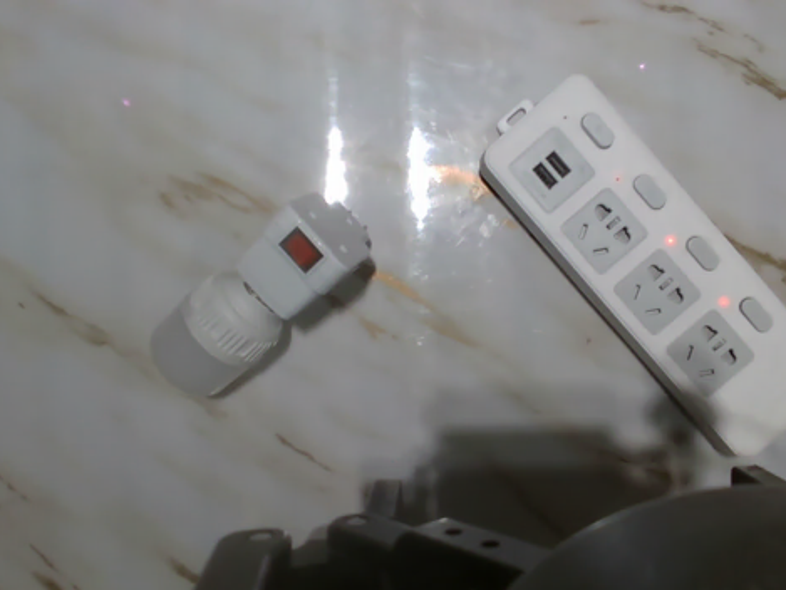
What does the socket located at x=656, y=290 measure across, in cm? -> 3 centimeters
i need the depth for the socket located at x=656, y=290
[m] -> 0.39 meters
